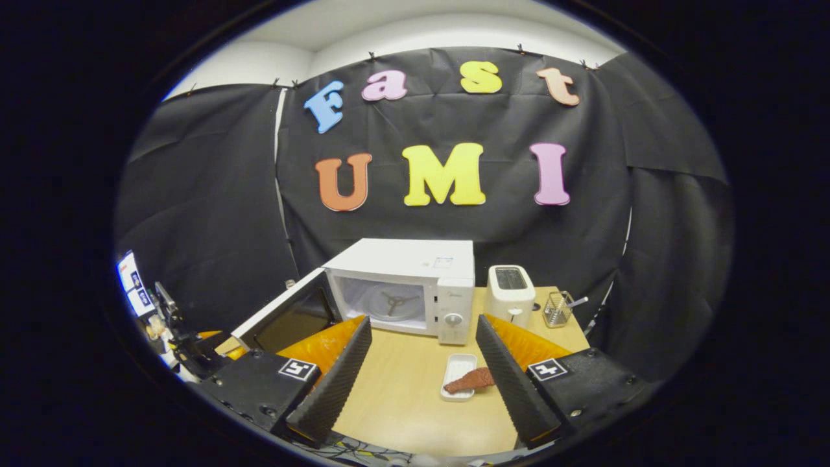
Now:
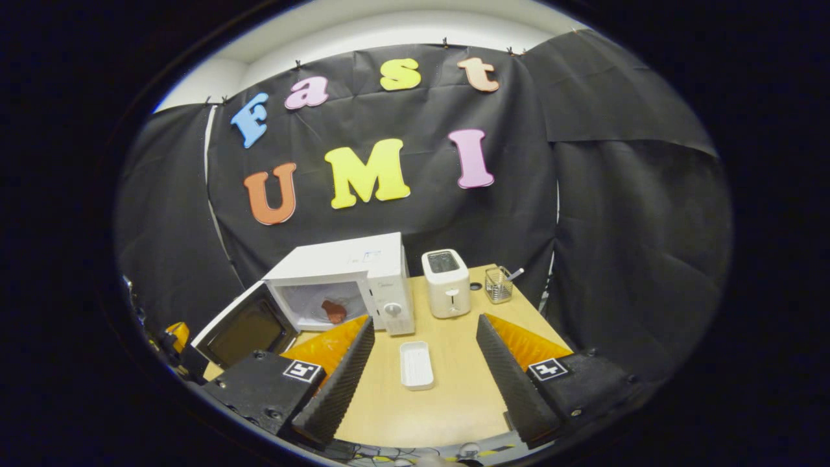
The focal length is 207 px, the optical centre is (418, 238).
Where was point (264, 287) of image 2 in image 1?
[324, 275]
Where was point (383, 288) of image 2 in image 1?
[450, 298]
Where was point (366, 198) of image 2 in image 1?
[440, 200]
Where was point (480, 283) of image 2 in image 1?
[539, 304]
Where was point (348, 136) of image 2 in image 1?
[427, 134]
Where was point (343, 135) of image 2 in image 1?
[423, 132]
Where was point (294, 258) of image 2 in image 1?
[360, 250]
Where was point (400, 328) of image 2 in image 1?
[453, 338]
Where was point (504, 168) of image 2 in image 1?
[581, 188]
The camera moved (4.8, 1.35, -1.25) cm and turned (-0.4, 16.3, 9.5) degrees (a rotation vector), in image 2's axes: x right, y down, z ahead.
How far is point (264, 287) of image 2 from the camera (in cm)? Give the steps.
Same point in image 1: (324, 275)
Lens distortion: too large to triangulate
Depth by eye: about 44.1 cm
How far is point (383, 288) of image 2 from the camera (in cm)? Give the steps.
Same point in image 1: (450, 298)
Lens distortion: too large to triangulate
Depth by eye: about 45.9 cm
